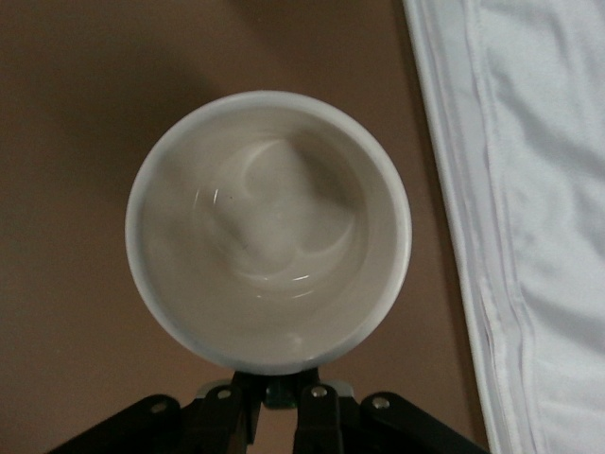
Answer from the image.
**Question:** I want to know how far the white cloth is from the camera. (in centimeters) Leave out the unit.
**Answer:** 25.4

